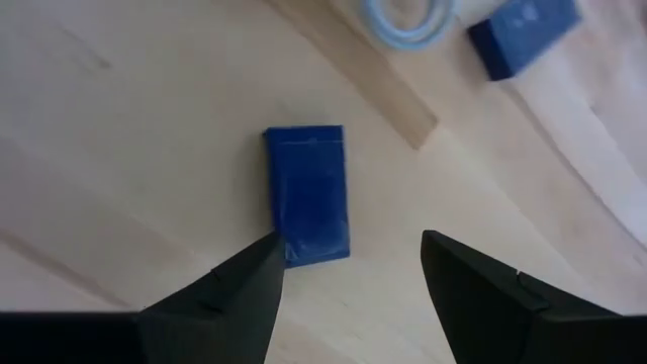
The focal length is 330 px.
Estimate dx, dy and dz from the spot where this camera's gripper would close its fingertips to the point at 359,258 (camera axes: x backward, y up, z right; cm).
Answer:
(-5.7, -1.8, 0.7)

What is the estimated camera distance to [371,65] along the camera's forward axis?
158mm

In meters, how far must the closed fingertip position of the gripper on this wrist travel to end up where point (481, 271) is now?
0.043

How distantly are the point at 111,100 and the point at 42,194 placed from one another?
4.4 cm

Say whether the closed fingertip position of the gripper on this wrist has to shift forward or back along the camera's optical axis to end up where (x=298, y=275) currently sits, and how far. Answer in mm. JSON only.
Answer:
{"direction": "forward", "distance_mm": 47}

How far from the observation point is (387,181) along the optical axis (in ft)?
0.548

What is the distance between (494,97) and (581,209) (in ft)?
0.339

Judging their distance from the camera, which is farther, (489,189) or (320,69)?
(489,189)

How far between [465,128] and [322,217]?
0.320 ft

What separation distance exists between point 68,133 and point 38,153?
0.012 m

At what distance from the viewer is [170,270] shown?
0.139 meters

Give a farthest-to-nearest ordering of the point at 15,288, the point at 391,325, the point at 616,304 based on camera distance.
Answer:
the point at 616,304, the point at 391,325, the point at 15,288

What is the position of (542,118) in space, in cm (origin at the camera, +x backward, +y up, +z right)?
(-19.5, 4.0, 13.0)

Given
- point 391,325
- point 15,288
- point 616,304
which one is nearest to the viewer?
point 15,288

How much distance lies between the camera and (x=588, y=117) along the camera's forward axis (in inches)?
8.17

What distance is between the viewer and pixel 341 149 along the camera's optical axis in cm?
13.9

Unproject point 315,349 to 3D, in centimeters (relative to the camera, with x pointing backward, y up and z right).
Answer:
(-16.4, -8.2, -0.5)

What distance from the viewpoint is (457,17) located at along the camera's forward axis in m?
0.171

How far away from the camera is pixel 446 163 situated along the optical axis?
177mm

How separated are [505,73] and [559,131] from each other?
0.206 ft

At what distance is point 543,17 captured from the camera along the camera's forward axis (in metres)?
0.168

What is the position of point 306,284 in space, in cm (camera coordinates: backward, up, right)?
(-15.9, -4.8, -0.9)

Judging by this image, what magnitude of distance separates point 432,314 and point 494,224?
0.064 m

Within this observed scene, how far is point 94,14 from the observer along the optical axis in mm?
122

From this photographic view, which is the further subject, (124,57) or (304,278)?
(304,278)

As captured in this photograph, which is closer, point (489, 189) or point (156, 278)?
point (156, 278)

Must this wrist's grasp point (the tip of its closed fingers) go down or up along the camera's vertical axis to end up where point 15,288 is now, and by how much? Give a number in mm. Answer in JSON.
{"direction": "down", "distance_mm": 20}
